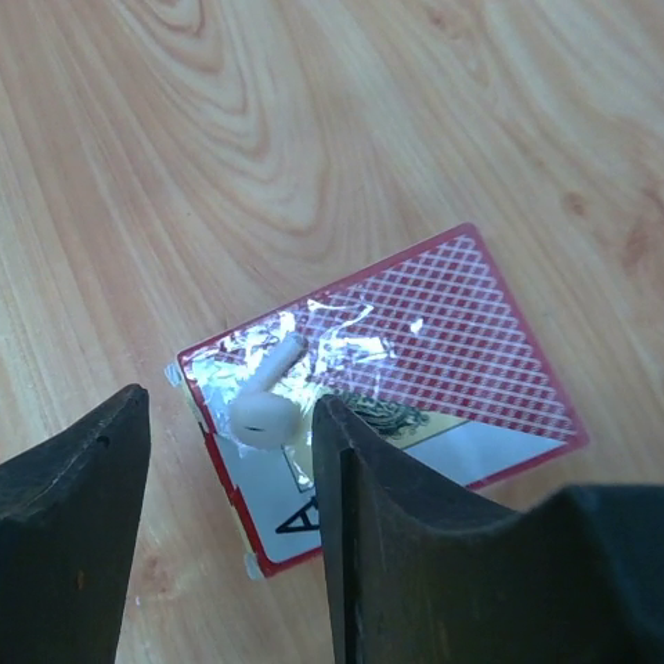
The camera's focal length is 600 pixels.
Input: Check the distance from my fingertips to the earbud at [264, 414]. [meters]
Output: 0.015 meters
